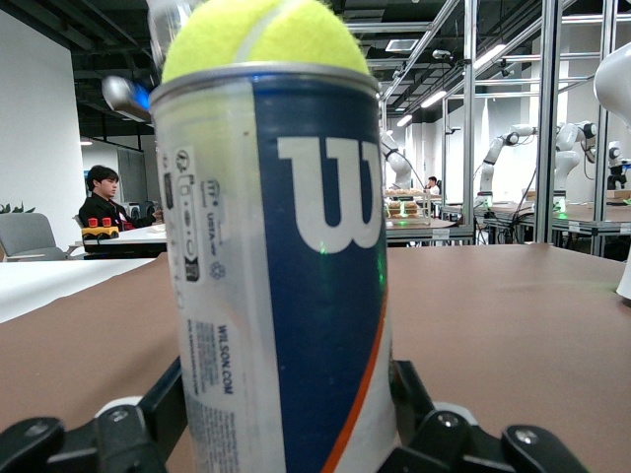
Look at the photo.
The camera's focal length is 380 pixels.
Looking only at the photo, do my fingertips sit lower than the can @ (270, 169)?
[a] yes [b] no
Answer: a
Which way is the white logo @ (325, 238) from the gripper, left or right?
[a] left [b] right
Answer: b
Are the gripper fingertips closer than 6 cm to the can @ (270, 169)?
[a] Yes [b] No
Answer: b
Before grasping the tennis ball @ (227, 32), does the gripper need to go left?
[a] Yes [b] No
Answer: a
